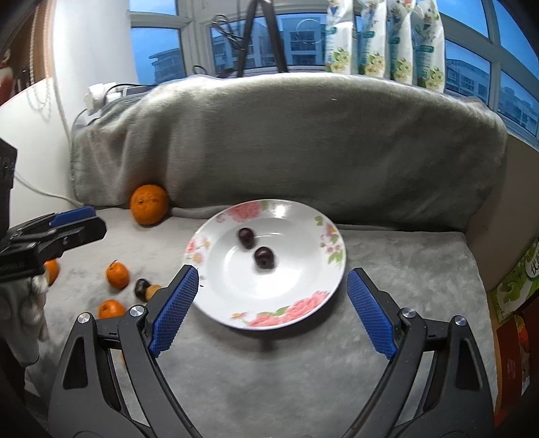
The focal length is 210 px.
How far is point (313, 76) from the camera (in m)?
0.183
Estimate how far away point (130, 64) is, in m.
0.428
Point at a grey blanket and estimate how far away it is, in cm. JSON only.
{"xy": [369, 151], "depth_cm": 21.0}
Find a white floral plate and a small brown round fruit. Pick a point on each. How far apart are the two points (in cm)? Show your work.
White floral plate: pixel (242, 295), depth ≈ 20.8 cm
Small brown round fruit: pixel (264, 257), depth ≈ 22.6 cm
Difference in the image plane ≈ 4.5 cm
Depth difference = 22.6 - 20.8 = 1.8 cm
Total distance = √(difference in the image plane² + depth difference²) = √(4.5² + 1.8²) = 4.8 cm
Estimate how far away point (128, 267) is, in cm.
24.8
